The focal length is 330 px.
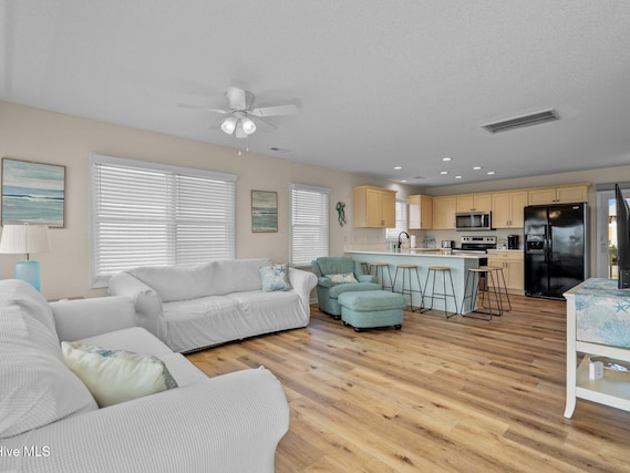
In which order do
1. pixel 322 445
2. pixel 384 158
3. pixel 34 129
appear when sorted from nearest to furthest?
pixel 322 445
pixel 34 129
pixel 384 158

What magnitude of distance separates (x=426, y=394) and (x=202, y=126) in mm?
3512

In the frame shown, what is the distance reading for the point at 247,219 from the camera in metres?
4.90

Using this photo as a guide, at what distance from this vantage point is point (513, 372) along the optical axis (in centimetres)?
300

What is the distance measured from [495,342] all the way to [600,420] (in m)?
1.61

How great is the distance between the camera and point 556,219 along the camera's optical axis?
20.7 ft

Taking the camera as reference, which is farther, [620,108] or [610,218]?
[610,218]

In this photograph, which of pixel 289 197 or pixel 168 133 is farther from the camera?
pixel 289 197

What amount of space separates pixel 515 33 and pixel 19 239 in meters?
3.87

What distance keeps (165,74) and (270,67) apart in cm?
85

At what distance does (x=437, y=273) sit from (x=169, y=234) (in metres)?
4.10

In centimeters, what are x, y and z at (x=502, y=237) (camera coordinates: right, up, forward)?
(420, -2, 761)

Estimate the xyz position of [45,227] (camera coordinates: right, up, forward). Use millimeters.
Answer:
(-2343, 77, 2801)

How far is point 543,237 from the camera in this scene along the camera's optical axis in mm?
6447

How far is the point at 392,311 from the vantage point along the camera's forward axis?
4277 mm

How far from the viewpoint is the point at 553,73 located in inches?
102

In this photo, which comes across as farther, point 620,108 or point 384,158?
point 384,158

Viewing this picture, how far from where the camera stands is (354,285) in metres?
4.85

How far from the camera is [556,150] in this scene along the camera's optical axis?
4.92 m

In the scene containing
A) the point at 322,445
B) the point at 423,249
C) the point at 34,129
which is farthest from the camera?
the point at 423,249

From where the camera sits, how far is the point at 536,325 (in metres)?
4.60

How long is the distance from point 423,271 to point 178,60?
15.3 feet

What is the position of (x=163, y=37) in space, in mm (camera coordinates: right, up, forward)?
(-963, 1262, 2066)
